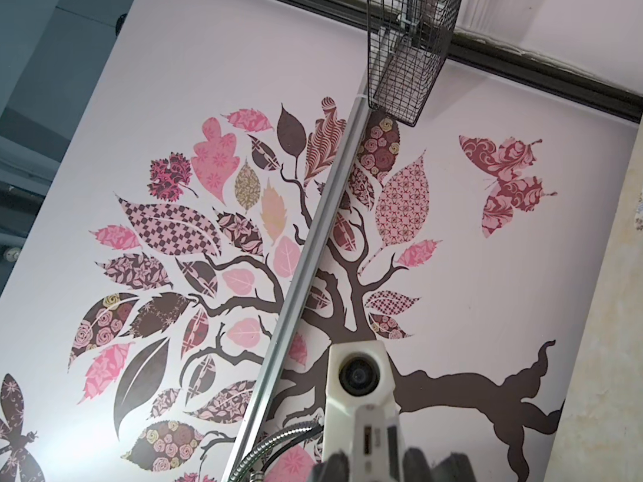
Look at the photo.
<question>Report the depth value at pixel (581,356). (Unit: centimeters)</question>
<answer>52.4</answer>
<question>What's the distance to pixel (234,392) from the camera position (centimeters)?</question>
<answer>68.8</answer>
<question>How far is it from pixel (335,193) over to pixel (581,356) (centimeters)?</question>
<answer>45.2</answer>
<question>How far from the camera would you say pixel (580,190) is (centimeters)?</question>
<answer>63.0</answer>
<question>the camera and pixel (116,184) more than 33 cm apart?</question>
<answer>Yes.</answer>
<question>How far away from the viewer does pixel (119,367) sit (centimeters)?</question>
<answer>72.6</answer>
